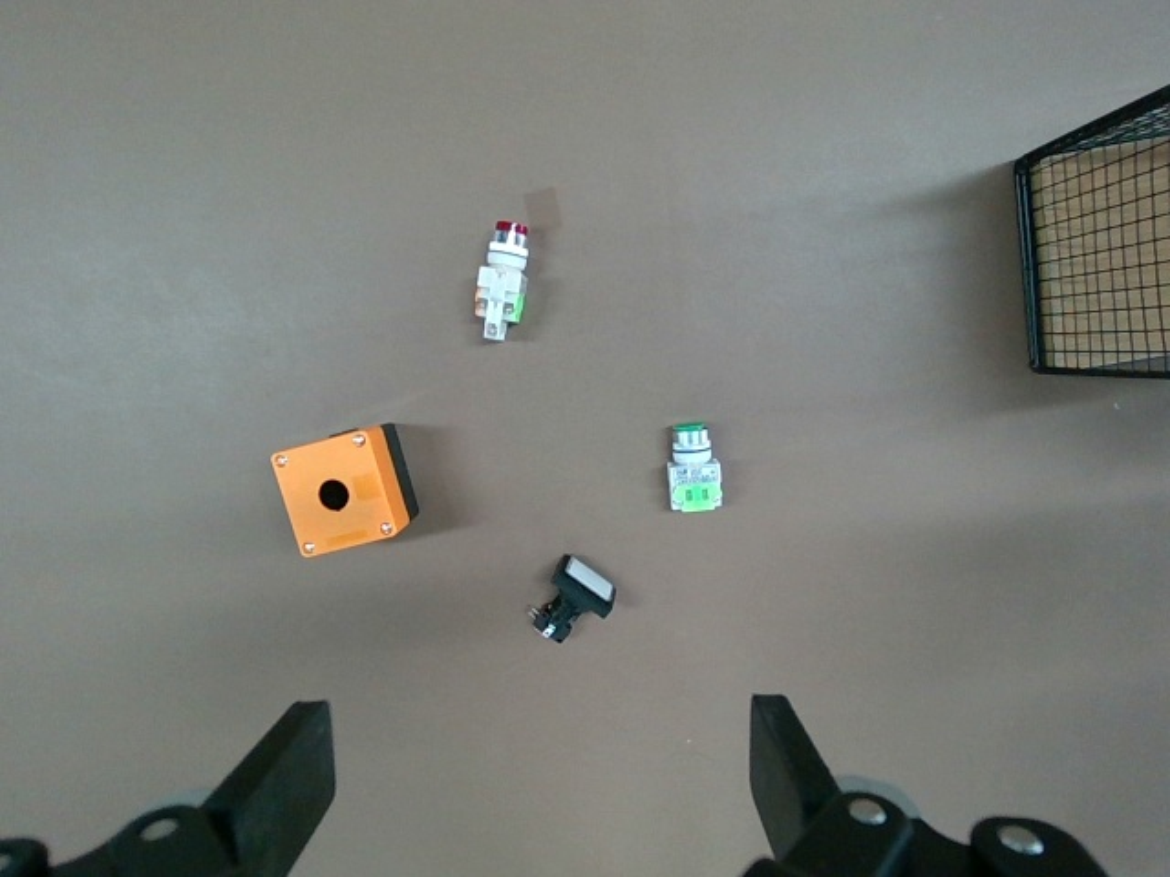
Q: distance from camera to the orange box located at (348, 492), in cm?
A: 50.0
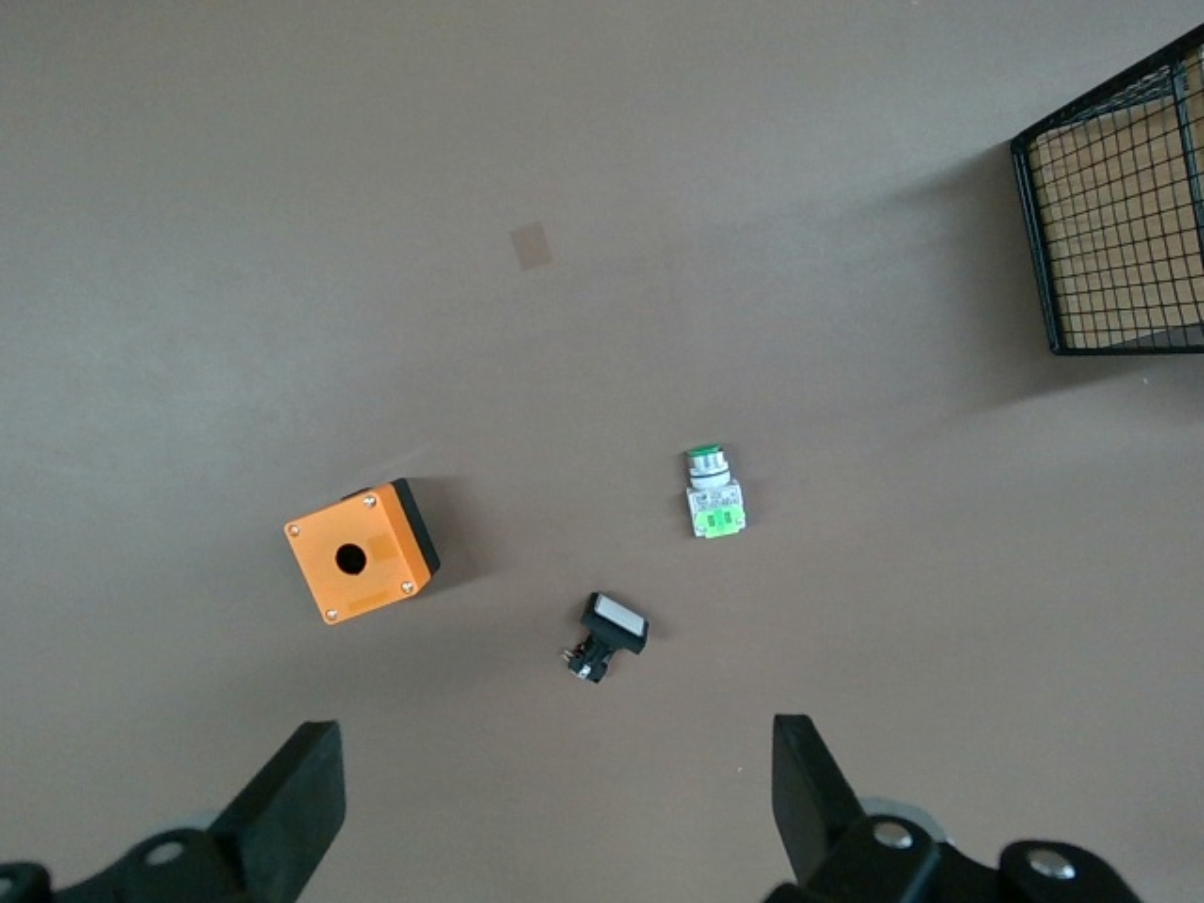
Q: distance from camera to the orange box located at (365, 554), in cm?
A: 49.6
